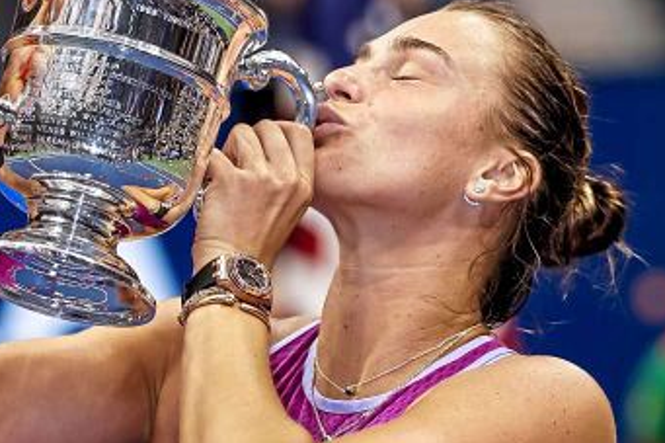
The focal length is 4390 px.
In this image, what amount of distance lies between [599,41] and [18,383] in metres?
10.5

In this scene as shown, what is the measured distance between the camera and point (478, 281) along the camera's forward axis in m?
4.71

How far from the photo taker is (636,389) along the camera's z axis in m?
10.2

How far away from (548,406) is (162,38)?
52cm

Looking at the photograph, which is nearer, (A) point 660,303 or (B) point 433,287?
(B) point 433,287

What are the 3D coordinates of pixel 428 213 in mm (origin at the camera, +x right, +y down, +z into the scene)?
(100, -8, 4581)

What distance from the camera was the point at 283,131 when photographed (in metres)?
4.36

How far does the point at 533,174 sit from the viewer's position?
4.64 m

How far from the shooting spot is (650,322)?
1034 centimetres

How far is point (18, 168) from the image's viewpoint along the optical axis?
13.7 ft

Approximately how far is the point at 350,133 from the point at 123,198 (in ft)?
1.15

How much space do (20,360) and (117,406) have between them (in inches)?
4.9

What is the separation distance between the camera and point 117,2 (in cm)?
414

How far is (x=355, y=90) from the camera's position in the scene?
4564mm

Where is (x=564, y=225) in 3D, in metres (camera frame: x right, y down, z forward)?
(0.25, 0.00, 4.74)

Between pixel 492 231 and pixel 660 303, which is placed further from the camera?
pixel 660 303

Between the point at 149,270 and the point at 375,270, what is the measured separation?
17.0 feet

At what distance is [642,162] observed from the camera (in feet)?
33.8

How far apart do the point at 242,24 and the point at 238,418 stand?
47 centimetres

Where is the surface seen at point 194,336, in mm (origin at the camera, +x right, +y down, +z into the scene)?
(-133, 110, 4198)
